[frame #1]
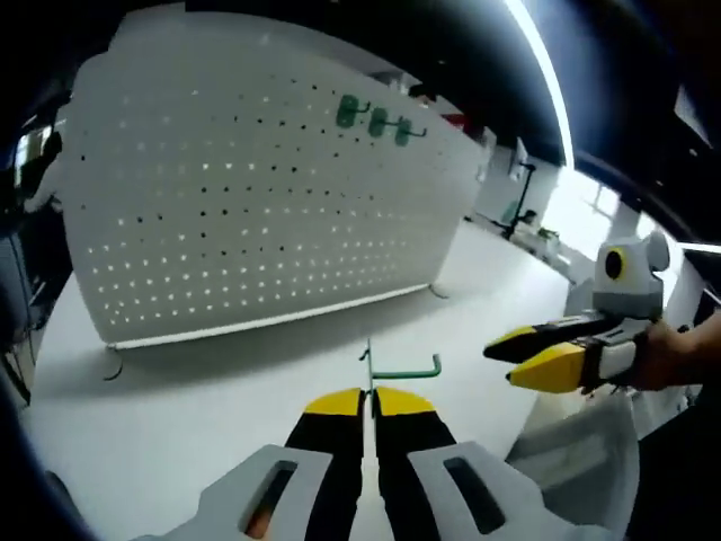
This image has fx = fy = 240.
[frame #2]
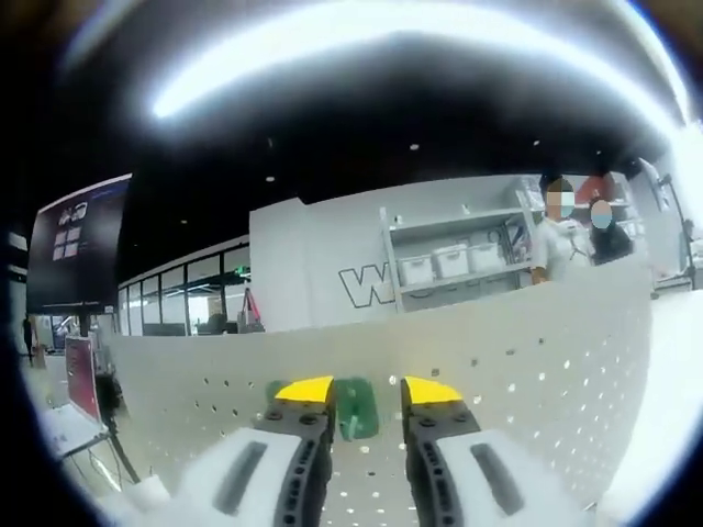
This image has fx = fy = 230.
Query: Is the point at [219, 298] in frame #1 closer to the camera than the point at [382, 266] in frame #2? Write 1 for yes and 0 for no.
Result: 1
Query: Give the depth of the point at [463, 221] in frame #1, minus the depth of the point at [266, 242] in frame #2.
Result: -924 millimetres
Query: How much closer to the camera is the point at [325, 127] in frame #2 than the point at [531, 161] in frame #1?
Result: 1927 millimetres
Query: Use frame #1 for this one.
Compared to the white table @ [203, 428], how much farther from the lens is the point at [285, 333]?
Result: 168 millimetres
